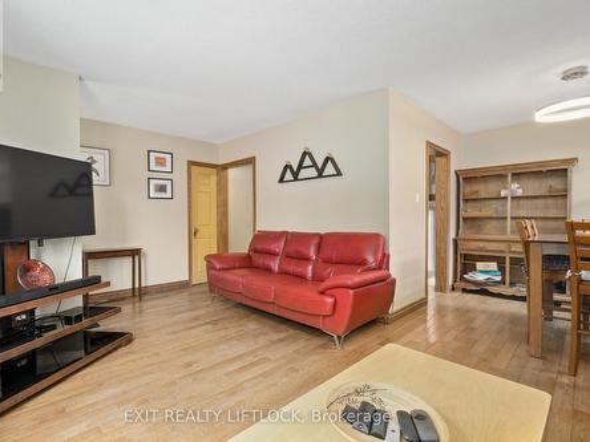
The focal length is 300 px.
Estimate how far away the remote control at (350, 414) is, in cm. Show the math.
Opposite edges: (353, 406), (346, 421)
True span parallel to the image plane ≈ 5.9 cm
Span in pixels = √((353 - 346)² + (421 - 406)²) = 17 px
Depth = focal length · true span / span in pixels = 300 · 5.9 / 17 = 104.1 cm
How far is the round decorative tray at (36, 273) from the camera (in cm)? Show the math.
Opposite edges: (17, 273), (54, 273)
True span parallel to the image plane ≈ 27.6 cm
Span in pixels = 54 - 17 = 37 px
Depth = focal length · true span / span in pixels = 300 · 27.6 / 37 = 223.8 cm
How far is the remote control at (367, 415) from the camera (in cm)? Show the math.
Opposite edges: (368, 401), (368, 427)
True span parallel to the image plane ≈ 9.1 cm
Span in pixels = 427 - 401 = 26 px
Depth = focal length · true span / span in pixels = 300 · 9.1 / 26 = 105.0 cm
